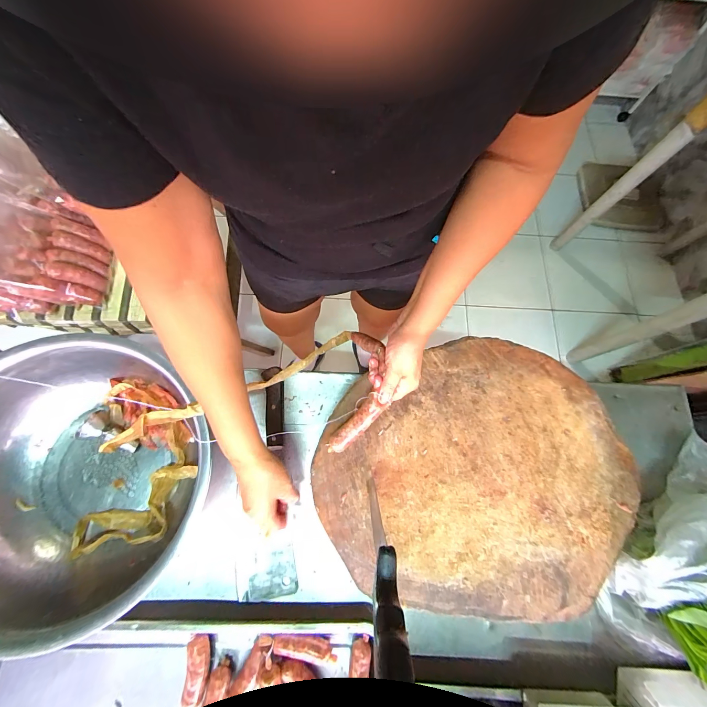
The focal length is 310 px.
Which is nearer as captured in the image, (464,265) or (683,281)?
(464,265)

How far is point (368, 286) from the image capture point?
1.913 feet

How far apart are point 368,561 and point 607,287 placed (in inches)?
64.28

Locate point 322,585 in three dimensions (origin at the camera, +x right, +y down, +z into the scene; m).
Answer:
(-0.050, 0.371, 0.492)

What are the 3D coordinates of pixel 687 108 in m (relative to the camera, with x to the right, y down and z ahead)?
(1.426, -1.047, 1.314)

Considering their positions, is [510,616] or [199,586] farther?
[199,586]

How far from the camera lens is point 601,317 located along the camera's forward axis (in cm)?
131.4

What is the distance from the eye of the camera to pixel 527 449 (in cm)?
46.4

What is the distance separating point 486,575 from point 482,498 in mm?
96

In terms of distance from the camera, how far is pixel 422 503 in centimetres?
44.3

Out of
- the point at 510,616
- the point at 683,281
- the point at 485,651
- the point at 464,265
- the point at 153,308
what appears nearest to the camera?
the point at 153,308

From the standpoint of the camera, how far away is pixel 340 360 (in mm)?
1320

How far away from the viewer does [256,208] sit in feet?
0.791

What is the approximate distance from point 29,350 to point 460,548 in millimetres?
667

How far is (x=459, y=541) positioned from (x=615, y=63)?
0.524 m

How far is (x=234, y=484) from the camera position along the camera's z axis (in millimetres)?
524

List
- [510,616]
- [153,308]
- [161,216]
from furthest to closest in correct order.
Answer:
[510,616] → [153,308] → [161,216]

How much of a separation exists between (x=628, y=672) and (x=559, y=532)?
0.615 feet

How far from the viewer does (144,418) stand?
1.586ft

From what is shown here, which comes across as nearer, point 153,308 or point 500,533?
point 153,308

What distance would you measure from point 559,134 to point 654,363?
4.182 feet

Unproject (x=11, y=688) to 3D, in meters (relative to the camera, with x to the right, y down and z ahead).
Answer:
(-0.476, 0.466, 0.428)

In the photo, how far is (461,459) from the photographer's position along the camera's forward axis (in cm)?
45.9
